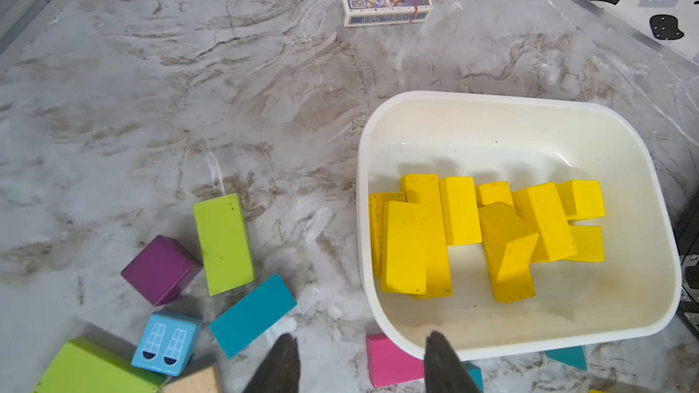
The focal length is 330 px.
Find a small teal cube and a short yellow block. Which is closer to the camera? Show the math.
Small teal cube: pixel (169, 337), depth: about 19.9 cm
Short yellow block: pixel (581, 194), depth: about 27.5 cm
Comparison: 19.9 < 27.5
Closer: small teal cube
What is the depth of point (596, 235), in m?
0.27
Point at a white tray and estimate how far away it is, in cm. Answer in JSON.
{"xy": [522, 141], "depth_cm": 29.9}
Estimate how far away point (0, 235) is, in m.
0.21
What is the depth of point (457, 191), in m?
0.25
